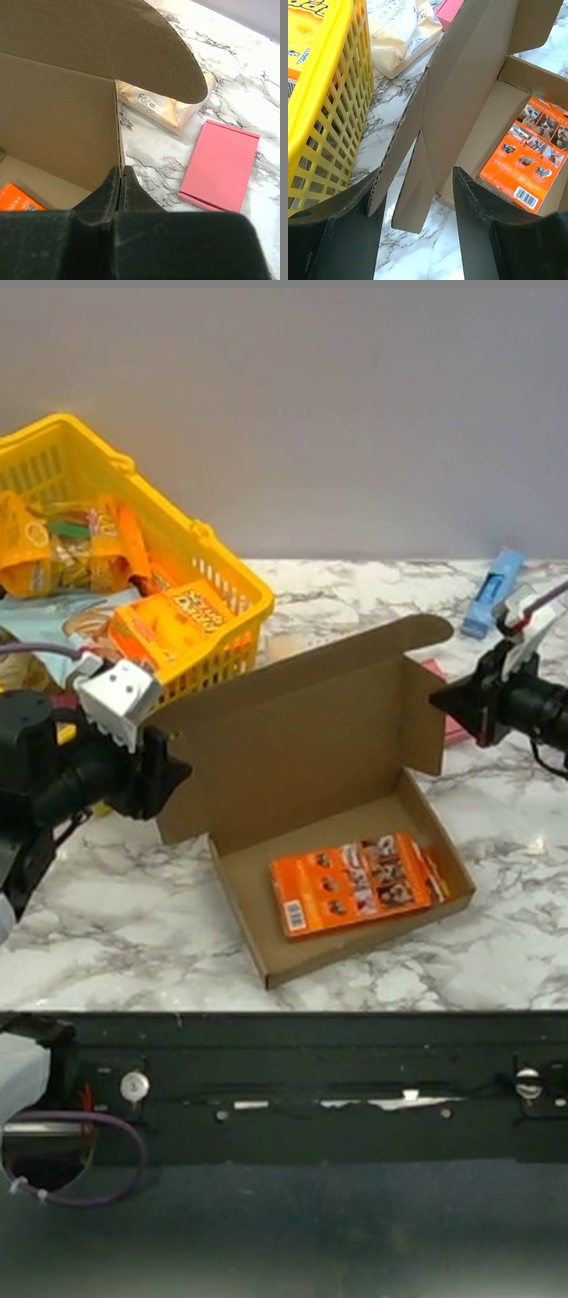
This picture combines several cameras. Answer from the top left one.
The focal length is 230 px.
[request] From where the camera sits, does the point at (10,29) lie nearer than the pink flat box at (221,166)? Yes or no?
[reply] yes
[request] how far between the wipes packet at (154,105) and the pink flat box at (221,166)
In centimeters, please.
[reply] About 13.3 cm apart.
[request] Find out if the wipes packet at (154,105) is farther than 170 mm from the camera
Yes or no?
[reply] yes
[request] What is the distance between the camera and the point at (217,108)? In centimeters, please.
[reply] I'd say 39.7 cm.
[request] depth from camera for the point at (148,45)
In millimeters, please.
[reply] I'd say 107 mm.
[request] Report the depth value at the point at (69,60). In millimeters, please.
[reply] It's roughly 134 mm from the lens.
